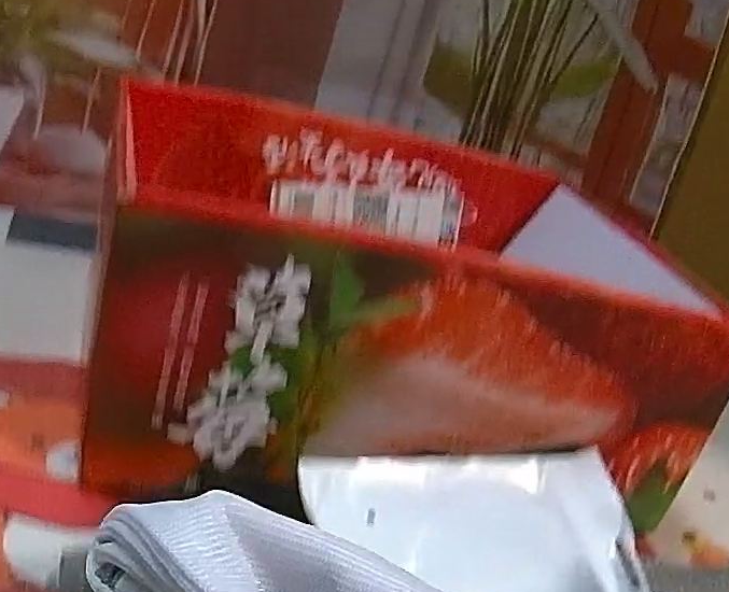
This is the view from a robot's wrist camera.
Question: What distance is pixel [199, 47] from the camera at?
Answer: 65.5 cm

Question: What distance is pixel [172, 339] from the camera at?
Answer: 27.8 cm

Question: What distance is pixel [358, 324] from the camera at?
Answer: 29.4 cm

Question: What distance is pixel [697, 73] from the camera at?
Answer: 74.6 cm

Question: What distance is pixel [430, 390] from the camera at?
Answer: 31.4 cm

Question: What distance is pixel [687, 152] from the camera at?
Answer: 78.0 cm

